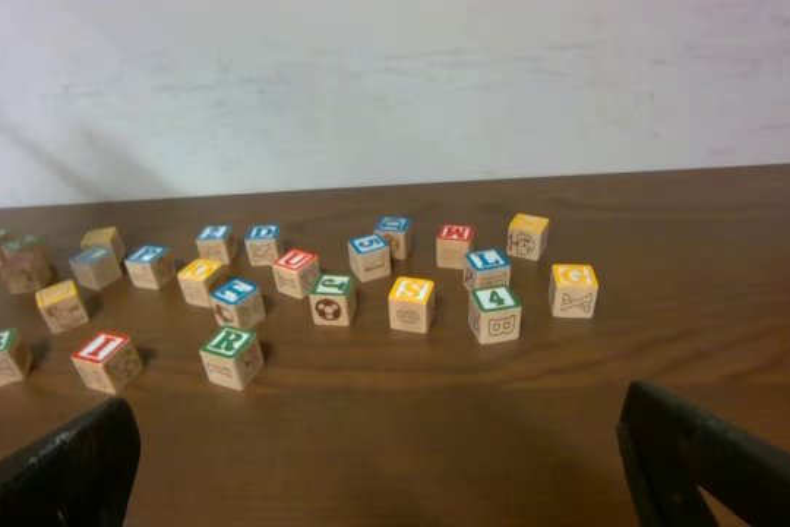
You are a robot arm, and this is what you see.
With columns numbered from the right edge, is the column shift that would bring the cube @ <572, 284> to the centre positive or negative?
(A) negative
(B) positive
(B) positive
In a horizontally flipped, selfie-style version of this photo, is the block @ <231, 353> on the left or right?
(A) left
(B) right
(B) right
If sunlight bounced off a mirror at the block @ <231, 353> and landed on the cube @ <572, 284>, which way in the frame would the reflected light travel, right or left?
(A) right
(B) left
(A) right
